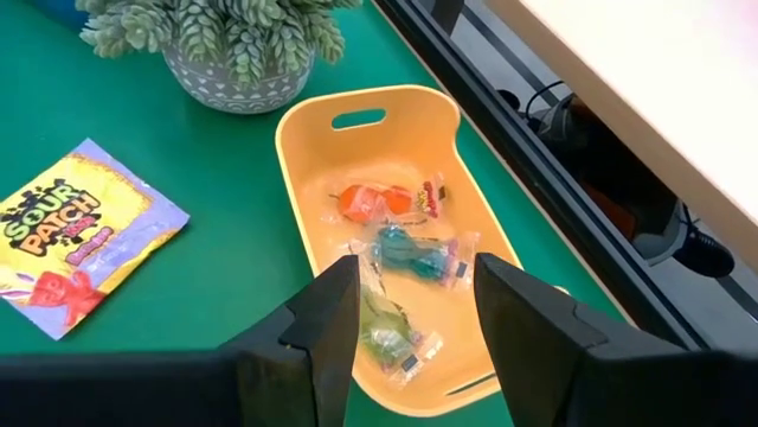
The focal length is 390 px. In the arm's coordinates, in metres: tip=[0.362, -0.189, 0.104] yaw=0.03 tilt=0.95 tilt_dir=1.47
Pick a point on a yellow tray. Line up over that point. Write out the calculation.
Yellow tray: pixel (310, 154)
Going straight down, the gripper lands at: (366, 353)
Gap right in the image ~ -0.037 m
Gap up in the image ~ 0.104 m
Image right, in the arm's axes = (cos(yaw), sin(yaw)) = (cos(0.03), sin(0.03)) = (1.000, 0.030)
Image up, in the arm's axes = (-sin(yaw), cos(yaw)) = (-0.030, 1.000)
Move = gap right * image right + gap up * image up = -0.037 * (1.000, 0.030) + 0.104 * (-0.030, 1.000) = (-0.040, 0.103) m
Goal = tip + move = (0.362, -0.189) + (-0.040, 0.103) = (0.322, -0.086) m
Distance to move = sqrt((-0.040)**2 + 0.103**2) = 0.110 m
Lined up before the move (within 0.02 m)? 0.110 >= 0.02, so no
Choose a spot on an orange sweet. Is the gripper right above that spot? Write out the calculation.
Orange sweet: pixel (360, 203)
Going straight down, the gripper lands at: (366, 353)
Gap right in the image ~ -0.004 m
Gap up in the image ~ 0.089 m
Image right, in the arm's axes = (cos(yaw), sin(yaw)) = (cos(0.03), sin(0.03)) = (1.000, 0.030)
Image up, in the arm's axes = (-sin(yaw), cos(yaw)) = (-0.030, 1.000)
Move = gap right * image right + gap up * image up = -0.004 * (1.000, 0.030) + 0.089 * (-0.030, 1.000) = (-0.007, 0.089) m
Goal = tip + move = (0.362, -0.189) + (-0.007, 0.089) = (0.355, -0.100) m
Distance to move = sqrt((-0.007)**2 + 0.089**2) = 0.089 m
Lined up (within 0.02 m)? 0.089 >= 0.02, so no
